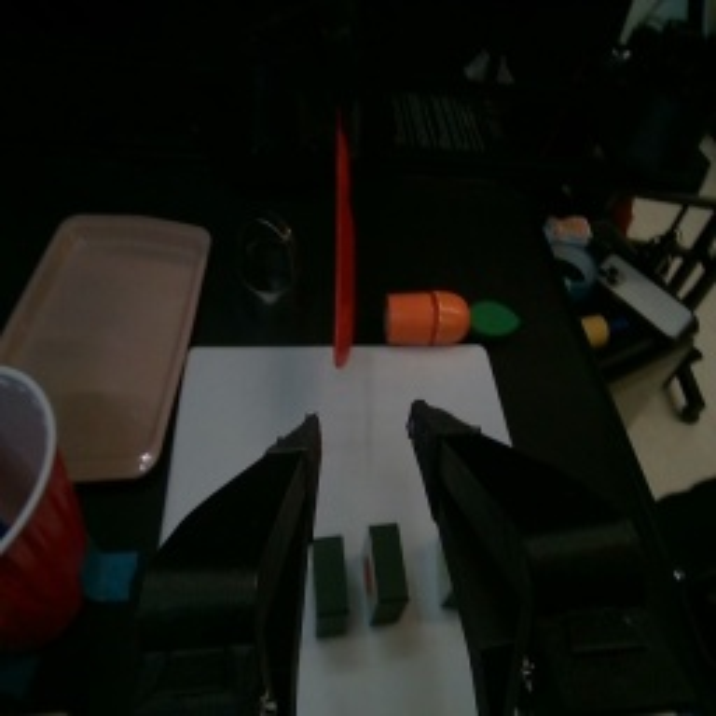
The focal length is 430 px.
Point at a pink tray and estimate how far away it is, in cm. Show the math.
Pixel: (104, 320)
Opposite edges: (10, 323), (181, 364)
Apparent size = √((181 - 10)² + (364 - 323)²) = 176 px
True size ≈ 14.2 cm
Depth = focal length × true size / apparent size = 430 × 14.2 / 176 = 34.7 cm
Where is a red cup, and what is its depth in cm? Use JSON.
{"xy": [40, 518], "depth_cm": 19.8}
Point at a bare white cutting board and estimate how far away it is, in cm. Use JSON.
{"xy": [236, 404], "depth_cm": 34.0}
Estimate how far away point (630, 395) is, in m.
0.742
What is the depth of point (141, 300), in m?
0.383
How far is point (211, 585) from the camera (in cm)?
7.0
